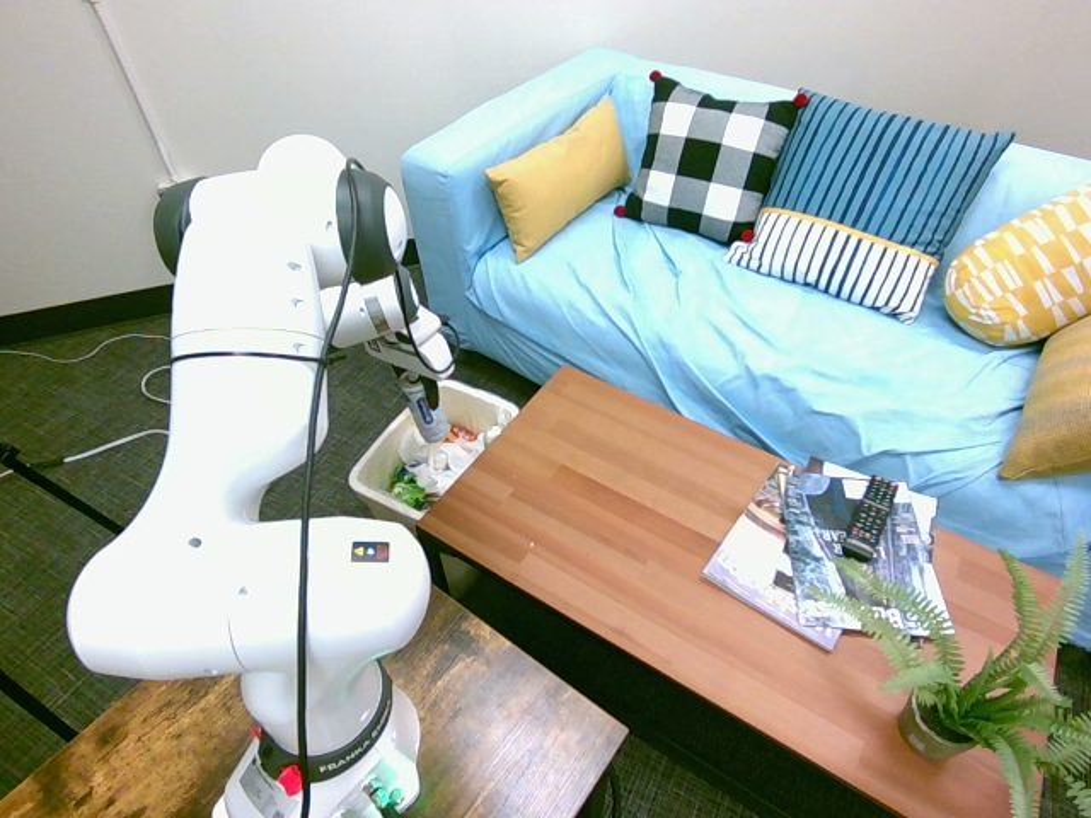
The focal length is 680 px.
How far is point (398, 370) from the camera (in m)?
1.23
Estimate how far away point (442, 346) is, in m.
1.12
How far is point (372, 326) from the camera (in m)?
0.99
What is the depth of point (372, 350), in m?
1.23
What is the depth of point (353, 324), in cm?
97.8
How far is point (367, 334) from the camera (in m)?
1.00
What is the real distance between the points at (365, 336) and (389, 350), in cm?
18.5
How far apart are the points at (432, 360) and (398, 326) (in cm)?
11.5
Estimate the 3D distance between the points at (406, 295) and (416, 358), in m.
0.18
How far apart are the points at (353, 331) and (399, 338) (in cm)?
12.5
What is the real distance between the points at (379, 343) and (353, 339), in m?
0.20
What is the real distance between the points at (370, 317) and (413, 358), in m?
0.18
